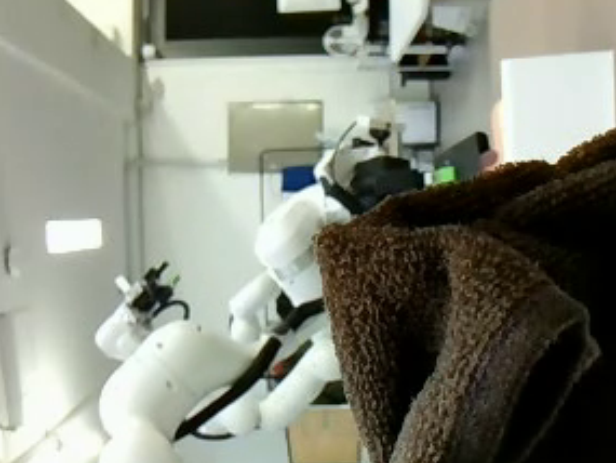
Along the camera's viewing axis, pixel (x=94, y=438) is 4.69 m out.
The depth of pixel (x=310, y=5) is 5.48 m.
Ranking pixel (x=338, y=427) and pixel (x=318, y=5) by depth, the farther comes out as pixel (x=318, y=5).
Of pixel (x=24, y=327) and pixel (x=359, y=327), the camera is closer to pixel (x=359, y=327).
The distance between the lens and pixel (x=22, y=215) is 3.94 m.
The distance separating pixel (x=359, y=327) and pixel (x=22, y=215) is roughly 4.10 m.
